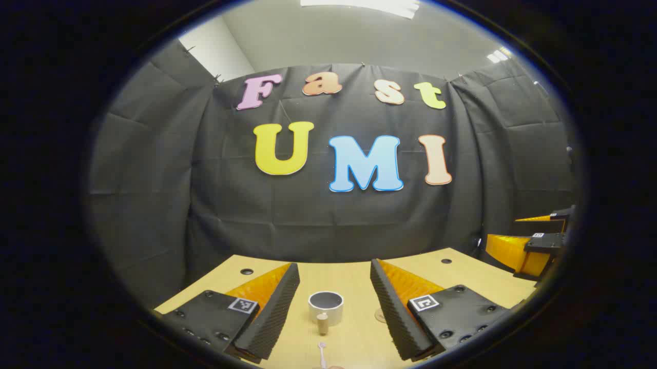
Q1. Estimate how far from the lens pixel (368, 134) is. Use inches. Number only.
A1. 26.0

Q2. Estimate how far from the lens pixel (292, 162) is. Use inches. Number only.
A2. 26.2

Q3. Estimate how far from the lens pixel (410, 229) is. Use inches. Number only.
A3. 26.1

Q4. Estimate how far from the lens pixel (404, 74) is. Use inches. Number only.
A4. 26.0

